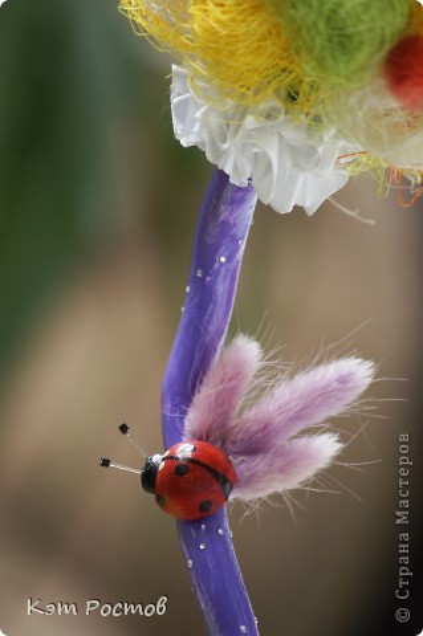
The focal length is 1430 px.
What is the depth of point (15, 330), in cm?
38.1
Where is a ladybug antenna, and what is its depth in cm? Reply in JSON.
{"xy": [117, 465], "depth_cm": 34.0}
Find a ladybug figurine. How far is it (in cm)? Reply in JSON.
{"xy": [186, 477], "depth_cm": 31.5}
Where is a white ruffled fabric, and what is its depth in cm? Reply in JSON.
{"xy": [259, 146], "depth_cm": 30.4}
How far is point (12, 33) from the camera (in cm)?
37.1
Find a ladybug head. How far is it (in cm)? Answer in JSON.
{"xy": [150, 473], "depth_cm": 32.1}
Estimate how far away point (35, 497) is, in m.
0.38
